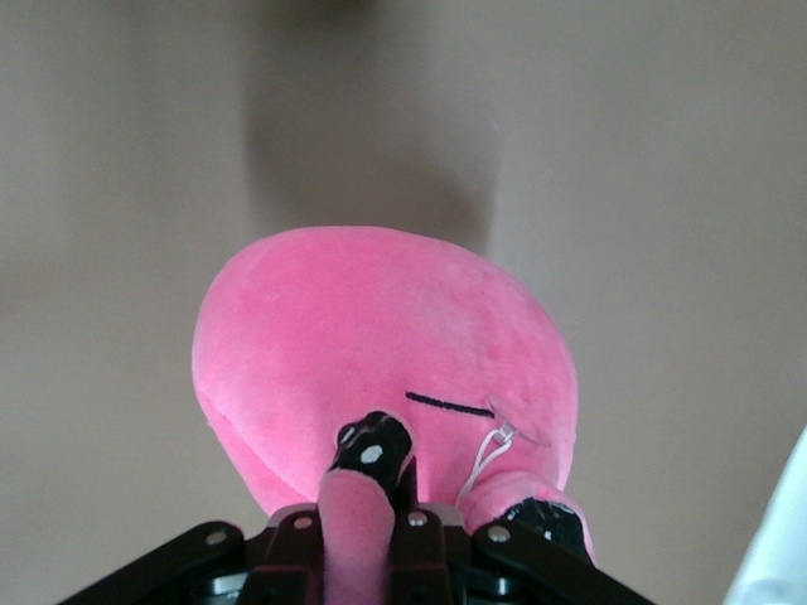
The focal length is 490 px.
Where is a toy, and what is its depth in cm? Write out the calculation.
Position in the image: (359, 349)
Edge pixels: (221, 441), (573, 365)
Size in pixels = sqrt((573 - 221)**2 + (441 - 365)**2) = 360 px
Actual size ~ 19.2 cm
Depth = focal length * actual size / size in pixels = 490 * 19.2 / 360 = 26.1 cm
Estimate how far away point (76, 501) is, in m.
0.531
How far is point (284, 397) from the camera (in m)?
0.231
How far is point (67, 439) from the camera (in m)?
0.503
